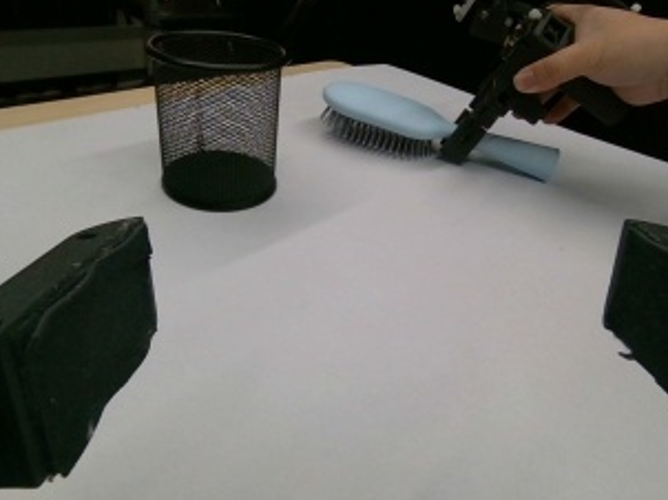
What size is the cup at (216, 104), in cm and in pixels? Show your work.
Actual span ≈ 12.5 cm
Opposite edges: (216, 32), (216, 209)
Span in pixels = 209 - 32 = 177 px
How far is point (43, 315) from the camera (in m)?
0.062
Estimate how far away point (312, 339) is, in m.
0.246
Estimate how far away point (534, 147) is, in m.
0.432
